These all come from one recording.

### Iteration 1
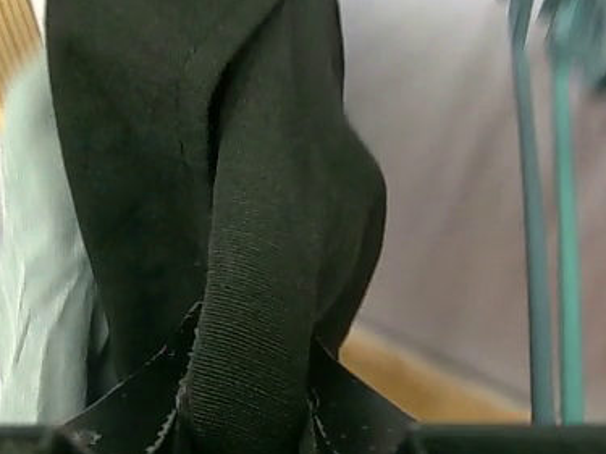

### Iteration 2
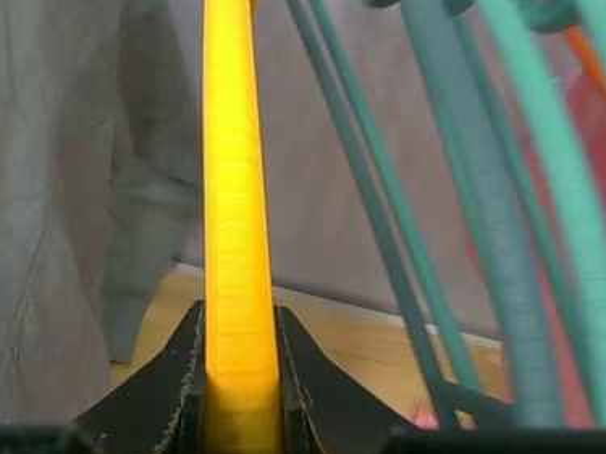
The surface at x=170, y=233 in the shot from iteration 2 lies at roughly 61.9 cm from the camera.
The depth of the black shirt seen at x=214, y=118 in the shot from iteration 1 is 10.5 cm.
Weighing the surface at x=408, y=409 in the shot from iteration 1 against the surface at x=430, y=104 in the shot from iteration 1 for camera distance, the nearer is the surface at x=408, y=409 in the shot from iteration 1.
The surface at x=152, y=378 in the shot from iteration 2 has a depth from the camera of 9.6 cm.
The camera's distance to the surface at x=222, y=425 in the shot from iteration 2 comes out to 9.4 cm.
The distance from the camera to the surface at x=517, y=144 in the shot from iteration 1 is 46.2 cm.
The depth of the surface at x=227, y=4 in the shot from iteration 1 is 10.6 cm.
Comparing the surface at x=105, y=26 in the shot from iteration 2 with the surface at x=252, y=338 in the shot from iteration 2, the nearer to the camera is the surface at x=252, y=338 in the shot from iteration 2.
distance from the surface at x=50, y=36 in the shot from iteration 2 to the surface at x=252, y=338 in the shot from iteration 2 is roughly 19.3 cm
